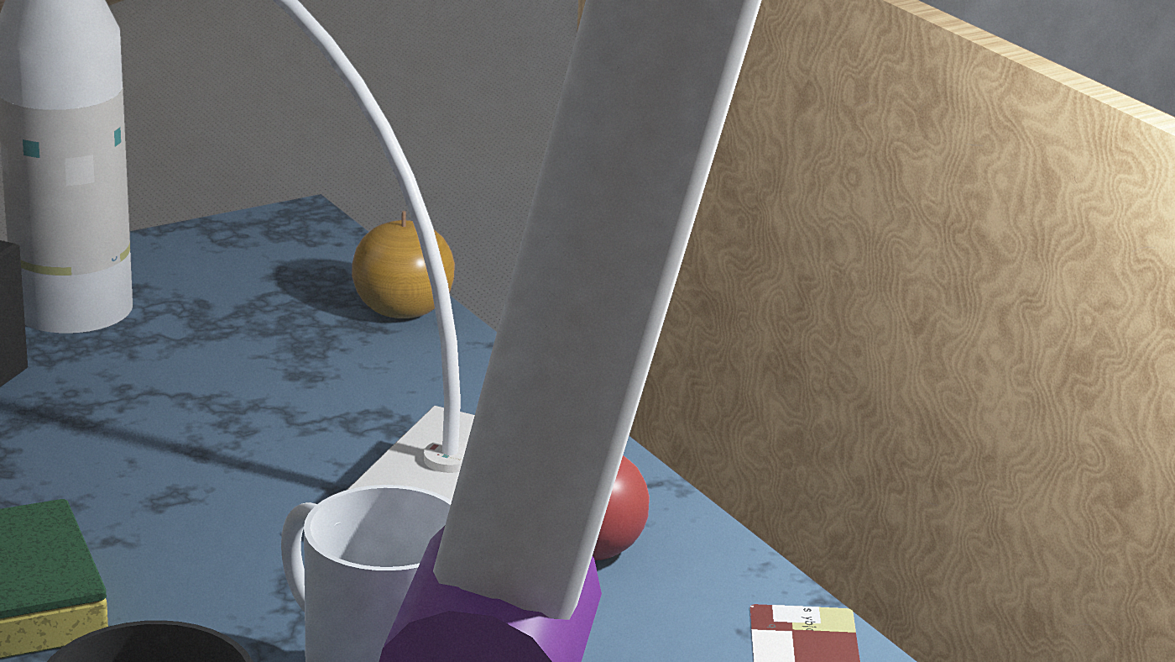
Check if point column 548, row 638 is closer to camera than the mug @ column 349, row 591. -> Yep.
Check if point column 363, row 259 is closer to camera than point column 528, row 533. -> Nope.
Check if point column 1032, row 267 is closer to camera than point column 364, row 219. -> Yep.
